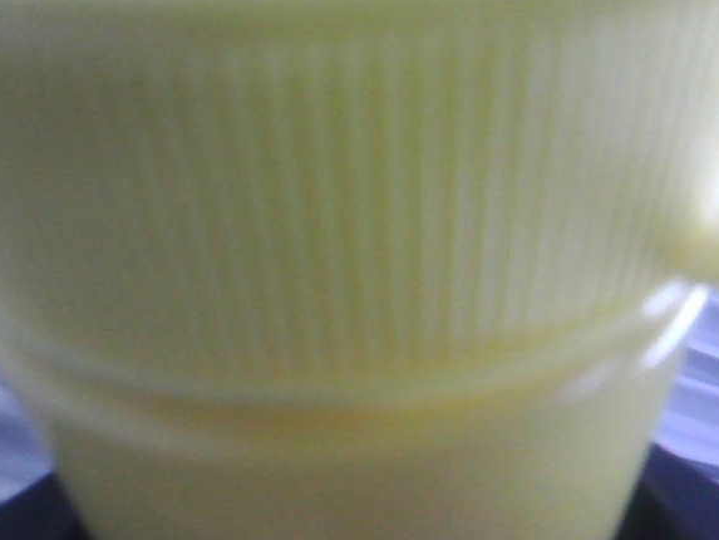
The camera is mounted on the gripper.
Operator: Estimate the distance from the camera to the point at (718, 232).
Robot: Along the camera's viewing axis, the point at (718, 232) is 16.1 centimetres out.
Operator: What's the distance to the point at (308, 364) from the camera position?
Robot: In camera coordinates, the point at (308, 364) has a depth of 7.5 centimetres.
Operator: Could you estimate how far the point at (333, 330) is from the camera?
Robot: The point at (333, 330) sits 7.3 centimetres from the camera.
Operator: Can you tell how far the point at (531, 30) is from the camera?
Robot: The z-distance from the camera to the point at (531, 30) is 7.4 centimetres.
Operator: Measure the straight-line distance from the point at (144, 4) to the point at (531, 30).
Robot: The distance from the point at (144, 4) to the point at (531, 30) is 4.5 centimetres.
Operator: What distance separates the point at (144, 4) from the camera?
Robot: The distance from the camera to the point at (144, 4) is 6.8 centimetres.
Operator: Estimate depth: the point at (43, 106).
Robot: The distance from the camera to the point at (43, 106) is 6.9 centimetres.
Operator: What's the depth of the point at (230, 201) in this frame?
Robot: The point at (230, 201) lies at roughly 6.9 centimetres from the camera.
